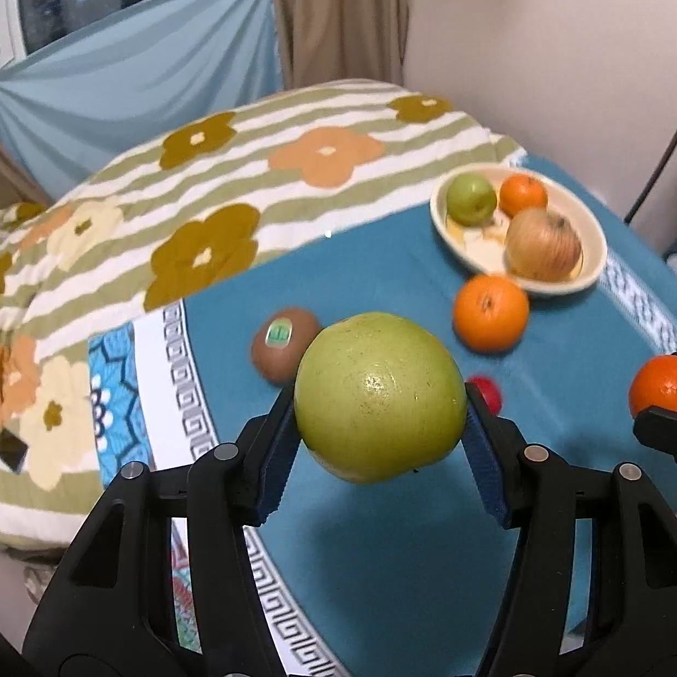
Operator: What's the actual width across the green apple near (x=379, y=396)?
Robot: Maybe 0.050 m.
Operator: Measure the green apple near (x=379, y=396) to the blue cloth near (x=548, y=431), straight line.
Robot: My estimate is 0.208 m.
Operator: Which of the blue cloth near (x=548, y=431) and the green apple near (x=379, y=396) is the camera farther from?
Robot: The blue cloth is the farther one.
